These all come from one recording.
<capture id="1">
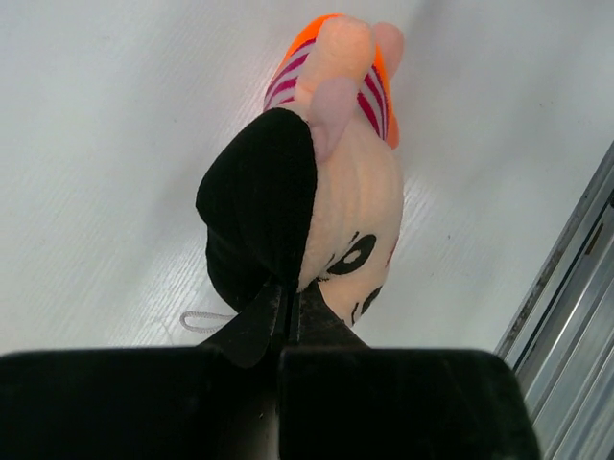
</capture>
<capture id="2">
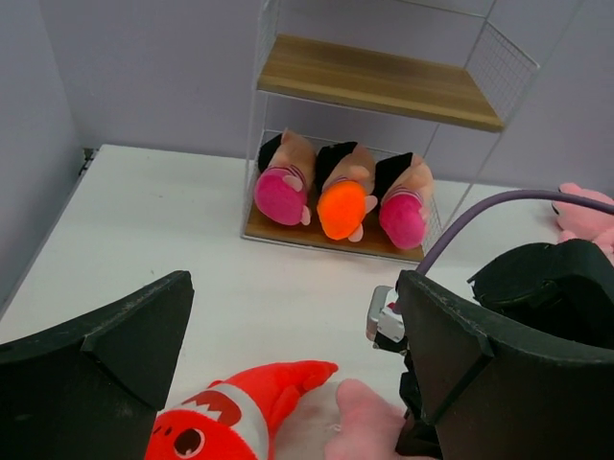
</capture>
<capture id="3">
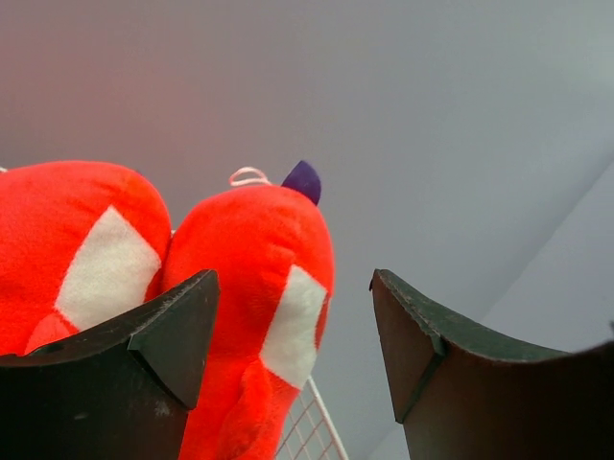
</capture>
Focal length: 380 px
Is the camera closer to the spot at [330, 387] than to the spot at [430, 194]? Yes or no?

no

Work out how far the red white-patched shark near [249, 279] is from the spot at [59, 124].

about 9.2 inches

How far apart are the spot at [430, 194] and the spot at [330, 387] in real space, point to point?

about 13.7 inches

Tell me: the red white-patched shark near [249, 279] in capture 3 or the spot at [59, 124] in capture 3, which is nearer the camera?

the red white-patched shark near [249, 279] in capture 3

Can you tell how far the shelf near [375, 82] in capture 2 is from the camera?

about 18.5 inches

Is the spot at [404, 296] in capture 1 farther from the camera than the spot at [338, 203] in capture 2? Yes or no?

no

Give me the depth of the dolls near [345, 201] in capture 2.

about 20.3 inches

